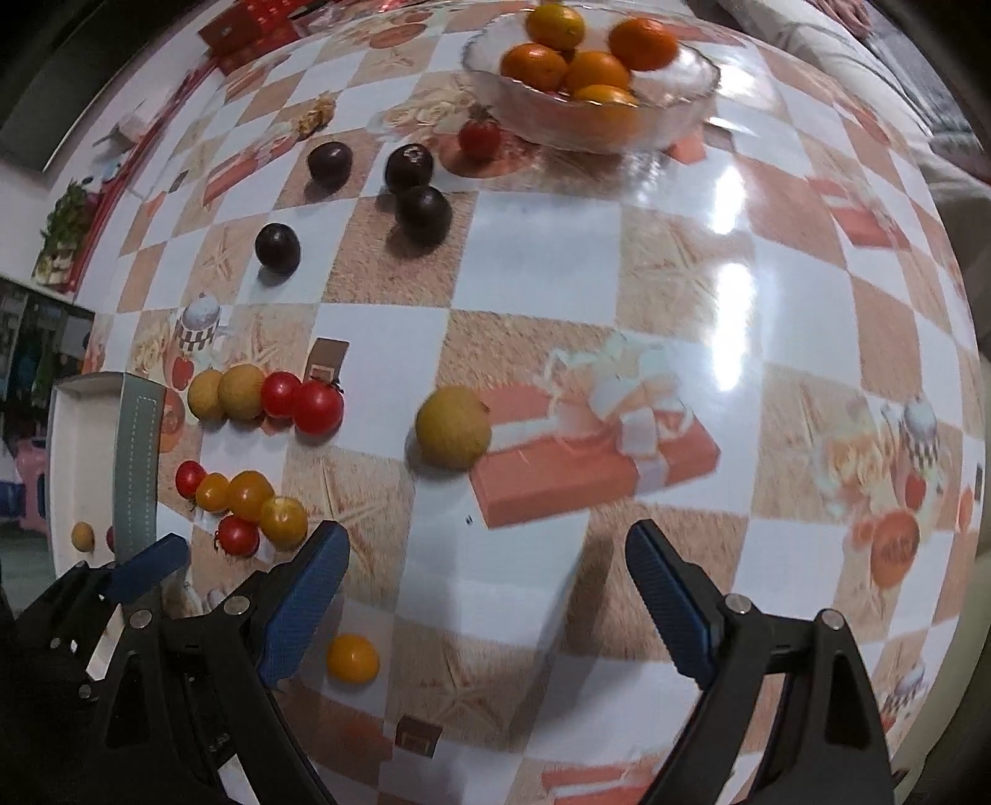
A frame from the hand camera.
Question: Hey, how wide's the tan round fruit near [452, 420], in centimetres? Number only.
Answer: 2.5

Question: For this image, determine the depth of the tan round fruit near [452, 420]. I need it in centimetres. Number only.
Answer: 12.2

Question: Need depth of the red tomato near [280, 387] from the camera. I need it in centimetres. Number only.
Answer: 14.4

